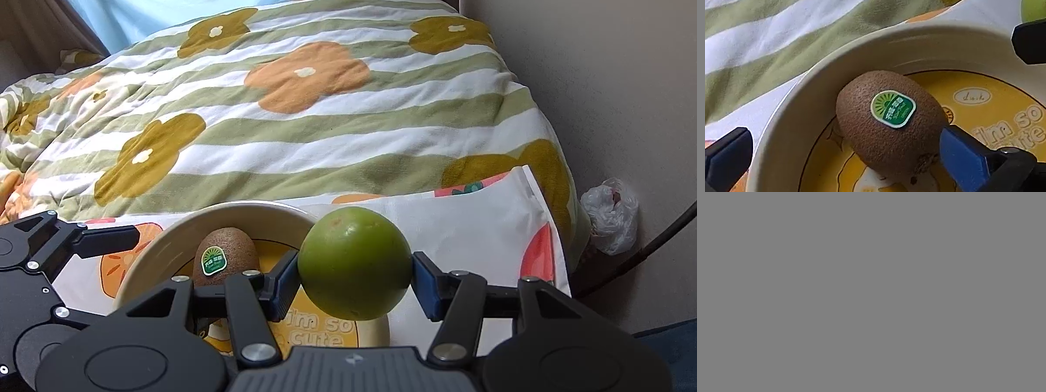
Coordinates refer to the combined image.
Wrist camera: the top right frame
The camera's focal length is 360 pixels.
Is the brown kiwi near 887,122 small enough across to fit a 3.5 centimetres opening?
no
